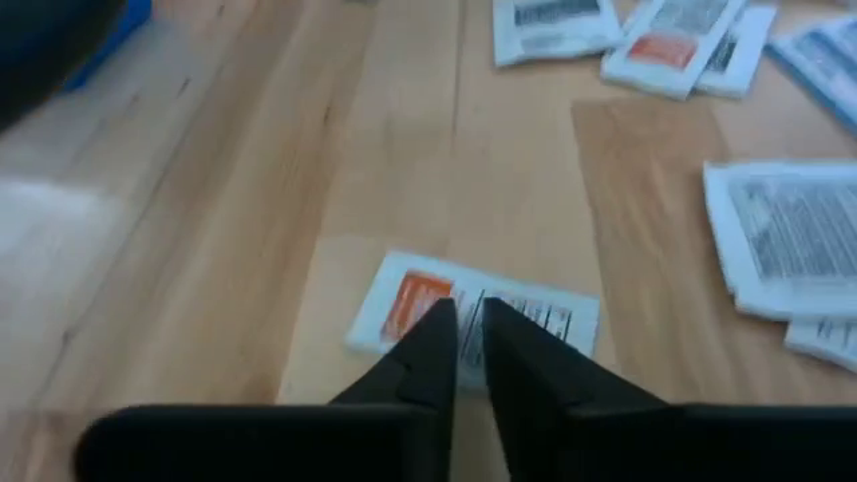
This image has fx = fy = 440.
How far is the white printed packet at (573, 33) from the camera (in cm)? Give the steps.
Real size ~ 5.4 cm
Edges: (494, 33), (621, 33)
Size in pixels = 621 - 494 = 127 px
Distance = focal length * real size / size in pixels = 440 * 5.4 / 127 = 18.7 cm
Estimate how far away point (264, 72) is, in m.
0.21
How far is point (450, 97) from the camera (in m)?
0.18
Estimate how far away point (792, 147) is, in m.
0.14
